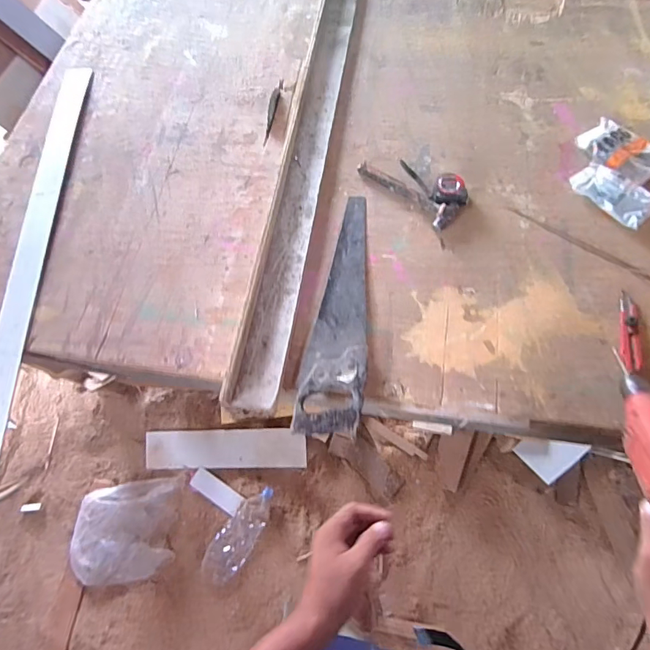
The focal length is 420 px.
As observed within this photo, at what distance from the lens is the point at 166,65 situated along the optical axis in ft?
3.842

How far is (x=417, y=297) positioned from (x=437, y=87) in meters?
0.604

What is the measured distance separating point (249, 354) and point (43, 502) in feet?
4.173

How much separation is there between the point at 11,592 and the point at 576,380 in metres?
1.840

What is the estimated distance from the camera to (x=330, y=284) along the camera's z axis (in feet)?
2.758

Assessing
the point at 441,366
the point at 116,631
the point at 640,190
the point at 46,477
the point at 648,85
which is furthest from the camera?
the point at 46,477

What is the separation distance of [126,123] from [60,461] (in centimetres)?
121.0

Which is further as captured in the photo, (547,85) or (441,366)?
(547,85)

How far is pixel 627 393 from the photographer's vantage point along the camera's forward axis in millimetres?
548

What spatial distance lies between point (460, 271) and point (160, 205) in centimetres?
68.9

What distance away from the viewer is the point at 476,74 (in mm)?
1067

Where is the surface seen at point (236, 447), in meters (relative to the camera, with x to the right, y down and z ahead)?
(-0.314, 0.434, 1.496)

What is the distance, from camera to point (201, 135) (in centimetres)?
105.9

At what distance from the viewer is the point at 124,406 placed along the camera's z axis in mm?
1565

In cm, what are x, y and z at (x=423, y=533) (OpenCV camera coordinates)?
(32.6, 68.9, 138.2)

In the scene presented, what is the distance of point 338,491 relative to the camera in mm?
1446

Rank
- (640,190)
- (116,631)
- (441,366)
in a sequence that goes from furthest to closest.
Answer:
(116,631) > (640,190) > (441,366)

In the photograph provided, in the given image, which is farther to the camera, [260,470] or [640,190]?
[260,470]

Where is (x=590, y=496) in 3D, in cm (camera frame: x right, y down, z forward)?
(88.4, 56.9, 137.4)

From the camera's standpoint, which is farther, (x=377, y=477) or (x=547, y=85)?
(x=377, y=477)

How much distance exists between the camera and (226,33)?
1221 mm

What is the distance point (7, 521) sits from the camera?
1.514 meters

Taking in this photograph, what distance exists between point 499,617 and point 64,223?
1.637m
